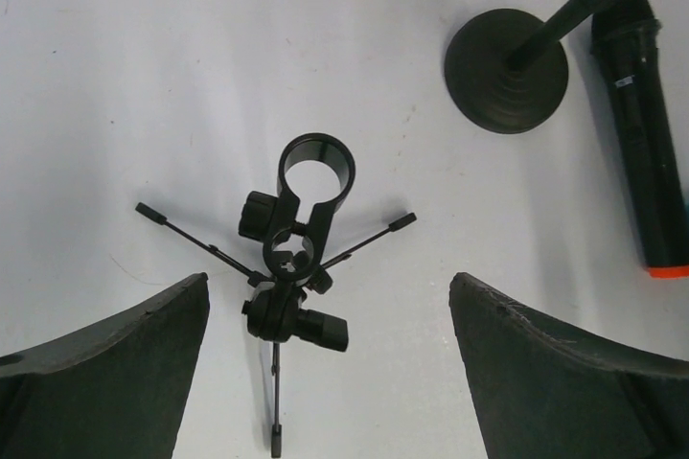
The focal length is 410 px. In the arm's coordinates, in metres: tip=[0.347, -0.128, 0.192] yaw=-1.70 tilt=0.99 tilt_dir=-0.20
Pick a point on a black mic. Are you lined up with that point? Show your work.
Black mic: pixel (625, 24)
Where the gripper would land if lowered straight down: (306, 280)
Error right in the image ≈ 0.260 m
Error up in the image ≈ 0.210 m
Image right, in the arm's axes = (cos(yaw), sin(yaw)) = (cos(-1.70), sin(-1.70)) = (-0.129, -0.992)
Image up, in the arm's axes = (-sin(yaw), cos(yaw)) = (0.992, -0.129)
Move = error right × image right + error up × image up = 0.260 × (-0.129, -0.992) + 0.210 × (0.992, -0.129) = (0.175, -0.285) m
New position = tip + move = (0.347, -0.128) + (0.175, -0.285) = (0.522, -0.413) m
Length of the move = √(0.175² + (-0.285)²) = 0.334 m
Lined up (within 0.02 m)? 0.334 ≥ 0.02, so no
